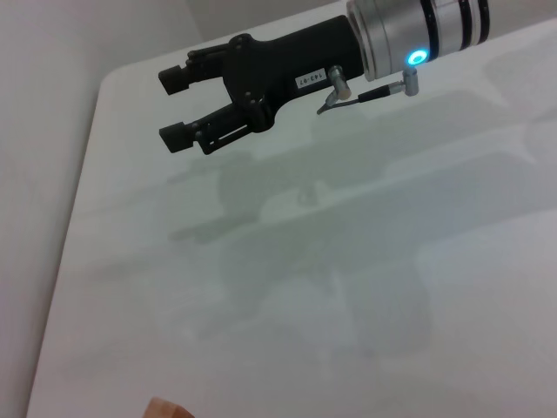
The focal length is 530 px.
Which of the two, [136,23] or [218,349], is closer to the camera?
[218,349]

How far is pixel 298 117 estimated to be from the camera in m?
0.528

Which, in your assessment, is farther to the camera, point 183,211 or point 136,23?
point 136,23

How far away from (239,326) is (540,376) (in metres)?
0.203

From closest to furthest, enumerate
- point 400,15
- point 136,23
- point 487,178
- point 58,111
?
point 400,15 < point 487,178 < point 58,111 < point 136,23

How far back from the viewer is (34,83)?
1.702 feet

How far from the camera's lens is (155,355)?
16.07 inches

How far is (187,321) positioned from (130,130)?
264 millimetres

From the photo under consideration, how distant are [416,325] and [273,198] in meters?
0.170

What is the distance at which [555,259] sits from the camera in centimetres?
36.8

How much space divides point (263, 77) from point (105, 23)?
0.442m

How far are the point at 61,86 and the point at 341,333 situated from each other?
39.8cm

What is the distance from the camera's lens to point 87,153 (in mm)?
585

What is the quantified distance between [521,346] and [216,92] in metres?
0.398

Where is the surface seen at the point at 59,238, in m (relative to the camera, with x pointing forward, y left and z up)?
(0.516, 0.206, -0.025)

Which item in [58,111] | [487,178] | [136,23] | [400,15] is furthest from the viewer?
[136,23]

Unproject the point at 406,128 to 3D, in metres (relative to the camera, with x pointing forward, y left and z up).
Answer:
(0.479, -0.120, 0.075)

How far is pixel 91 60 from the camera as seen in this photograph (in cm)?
64.4

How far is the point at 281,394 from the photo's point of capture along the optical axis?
36.3 centimetres

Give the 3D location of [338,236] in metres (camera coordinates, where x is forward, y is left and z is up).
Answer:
(0.429, -0.053, -0.020)

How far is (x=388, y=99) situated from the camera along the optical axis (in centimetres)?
50.8

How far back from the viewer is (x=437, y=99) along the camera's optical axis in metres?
0.491
